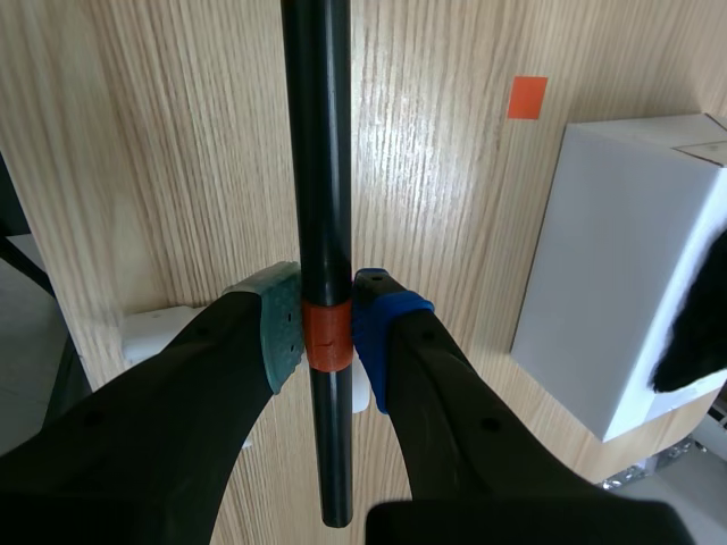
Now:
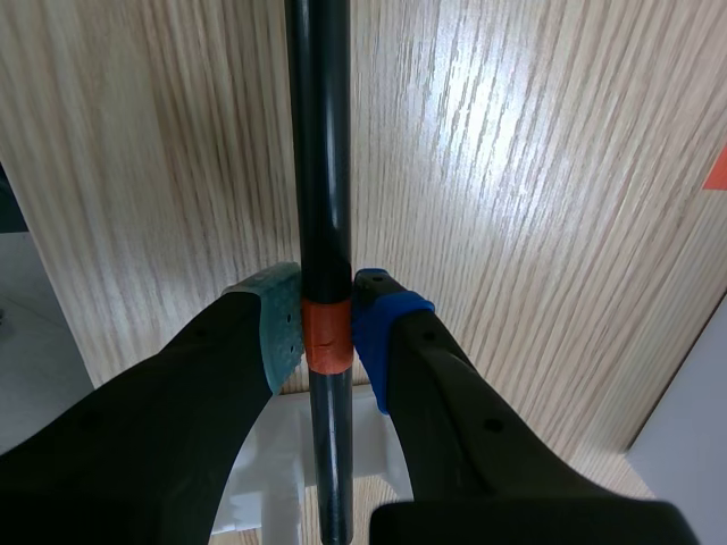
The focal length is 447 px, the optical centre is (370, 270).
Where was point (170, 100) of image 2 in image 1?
[112, 56]
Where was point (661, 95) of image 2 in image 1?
[459, 49]
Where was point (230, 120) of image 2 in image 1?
[157, 71]
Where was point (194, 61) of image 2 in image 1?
[128, 27]
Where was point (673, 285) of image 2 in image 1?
[507, 196]
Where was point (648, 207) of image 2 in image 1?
[471, 132]
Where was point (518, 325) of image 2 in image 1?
[397, 234]
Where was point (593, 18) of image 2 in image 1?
out of view
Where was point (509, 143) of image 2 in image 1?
[360, 85]
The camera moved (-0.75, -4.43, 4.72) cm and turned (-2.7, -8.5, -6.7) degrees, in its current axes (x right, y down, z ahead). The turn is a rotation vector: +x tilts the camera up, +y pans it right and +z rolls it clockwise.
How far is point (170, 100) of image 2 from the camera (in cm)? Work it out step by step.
Match in image 1: (112, 56)
Lens distortion: small
With the camera's turn undone = (112, 56) rotated by (2.7, 8.5, 6.7) degrees = (215, 21)
Parallax in y = 21 - 100 = -79 px
Pixels from centre = 21 - 270 = -249 px
Depth = (focal length * move down - pixels from centre * move ahead) / parallax = (447 * (-4.43) - (-249) * 4.72) / (-79) = (-1980.21 - (-1175.28)) / (-79) = -804.93 / (-79) = 10.2 cm
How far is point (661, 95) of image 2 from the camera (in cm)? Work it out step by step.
Match in image 1: (459, 49)
Lens distortion: small
With the camera's turn undone = (459, 49) rotated by (2.7, 8.5, 6.7) degrees = (563, 28)
Parallax in x = 563 - 661 = -98 px
Pixels from centre = 563 - 370 = 193 px
Depth = (focal length * move right - pixels from centre * move ahead) / parallax = (447 * (-0.75) - 193 * 4.72) / (-98) = (-335.25 - 910.96) / (-98) = -1246.21 / (-98) = 12.7 cm
